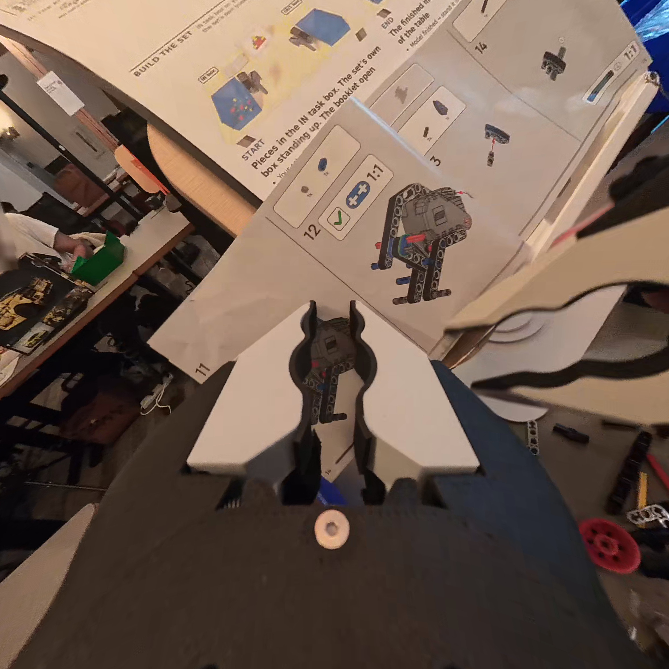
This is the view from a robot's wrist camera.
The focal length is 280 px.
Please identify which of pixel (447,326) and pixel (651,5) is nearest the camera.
pixel (447,326)
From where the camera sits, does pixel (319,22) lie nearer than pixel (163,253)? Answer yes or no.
yes
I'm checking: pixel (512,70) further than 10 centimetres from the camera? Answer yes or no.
yes
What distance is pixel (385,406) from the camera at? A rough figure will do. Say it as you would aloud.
eight centimetres
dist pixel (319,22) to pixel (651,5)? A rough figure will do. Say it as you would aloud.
sixty-three centimetres
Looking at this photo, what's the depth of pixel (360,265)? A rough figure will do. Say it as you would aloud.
fifteen centimetres
